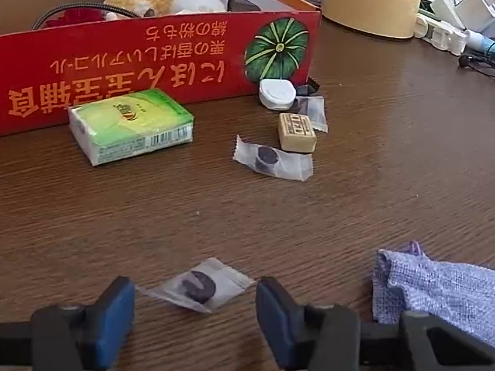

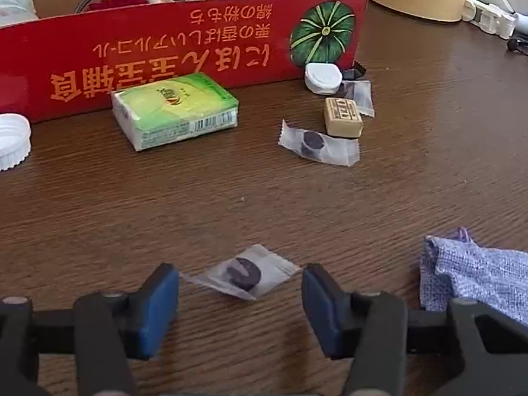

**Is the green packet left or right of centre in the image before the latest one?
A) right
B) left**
B

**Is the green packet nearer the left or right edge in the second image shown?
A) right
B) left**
B

